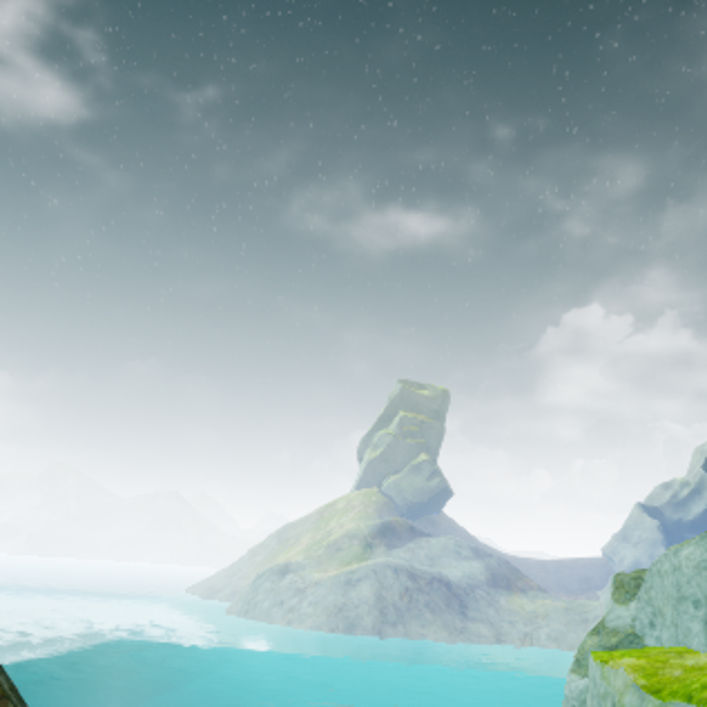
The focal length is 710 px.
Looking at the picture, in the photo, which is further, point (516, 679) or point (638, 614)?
point (516, 679)

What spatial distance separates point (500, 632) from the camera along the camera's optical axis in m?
45.4

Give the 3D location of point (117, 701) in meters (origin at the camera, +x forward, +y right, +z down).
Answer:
(42.52, -14.76, 21.76)

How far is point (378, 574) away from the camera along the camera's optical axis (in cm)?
4754

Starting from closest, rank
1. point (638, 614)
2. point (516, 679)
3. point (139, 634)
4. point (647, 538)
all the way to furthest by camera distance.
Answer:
point (638, 614)
point (516, 679)
point (139, 634)
point (647, 538)

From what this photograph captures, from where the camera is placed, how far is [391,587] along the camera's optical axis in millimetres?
46631

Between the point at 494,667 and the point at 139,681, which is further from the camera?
the point at 139,681

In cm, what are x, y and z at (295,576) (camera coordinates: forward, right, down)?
(5055, -430, 1633)

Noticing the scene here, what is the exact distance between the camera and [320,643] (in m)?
42.3

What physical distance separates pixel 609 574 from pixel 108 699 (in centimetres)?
4916

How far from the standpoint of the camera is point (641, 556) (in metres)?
67.3

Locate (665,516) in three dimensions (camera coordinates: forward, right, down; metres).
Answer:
(71.36, 30.81, 16.52)

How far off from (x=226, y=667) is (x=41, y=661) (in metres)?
32.5

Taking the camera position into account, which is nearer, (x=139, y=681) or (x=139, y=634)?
(x=139, y=681)

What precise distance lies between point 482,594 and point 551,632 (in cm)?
584

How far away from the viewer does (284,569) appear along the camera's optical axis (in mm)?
52961

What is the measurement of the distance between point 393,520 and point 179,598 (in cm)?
2939

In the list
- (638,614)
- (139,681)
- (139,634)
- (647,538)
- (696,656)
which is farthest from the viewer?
(647,538)

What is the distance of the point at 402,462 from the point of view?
78.6 meters

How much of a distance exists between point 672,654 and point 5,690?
24.0 ft

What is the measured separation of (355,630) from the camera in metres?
43.5

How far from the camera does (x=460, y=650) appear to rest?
42.0 metres

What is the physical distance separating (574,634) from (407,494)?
3000 cm
